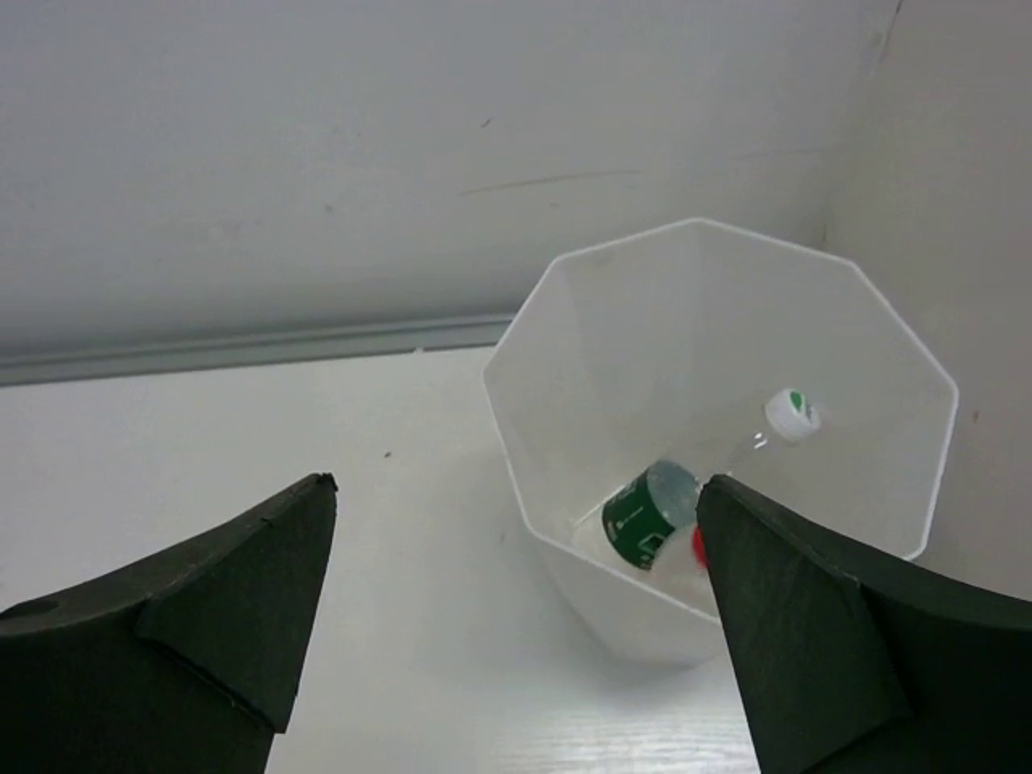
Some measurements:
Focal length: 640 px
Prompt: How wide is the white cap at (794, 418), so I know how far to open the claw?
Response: 2.5 centimeters

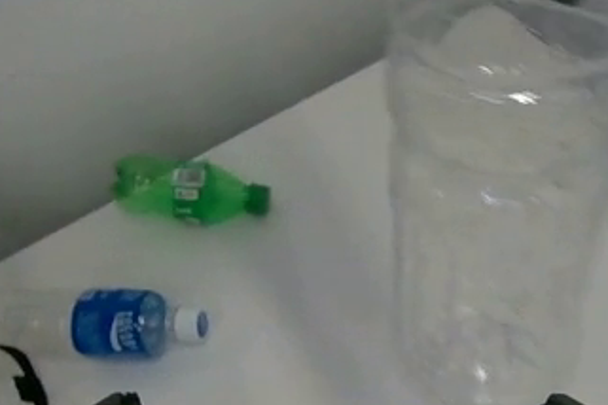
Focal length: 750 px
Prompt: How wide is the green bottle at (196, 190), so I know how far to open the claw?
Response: 6.3 centimeters

